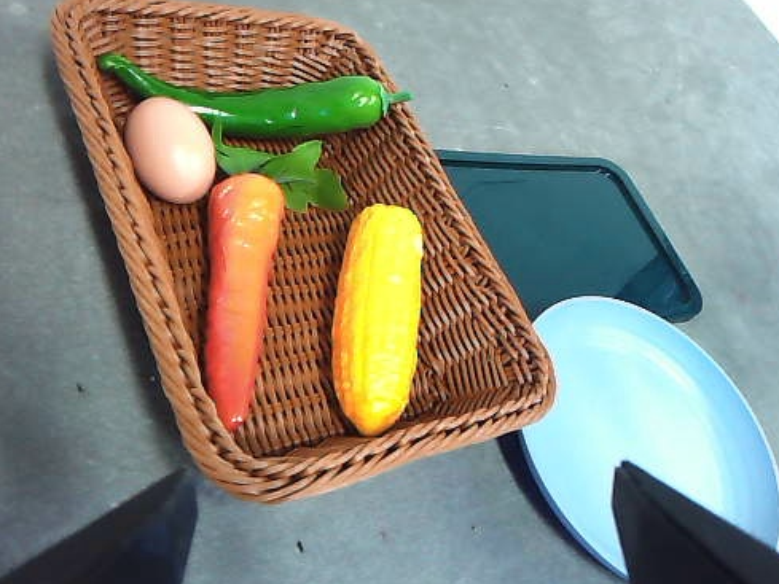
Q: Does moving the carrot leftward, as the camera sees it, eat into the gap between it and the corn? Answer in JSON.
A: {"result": "no"}
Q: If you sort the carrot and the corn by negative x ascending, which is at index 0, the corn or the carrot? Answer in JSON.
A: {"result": "the corn"}
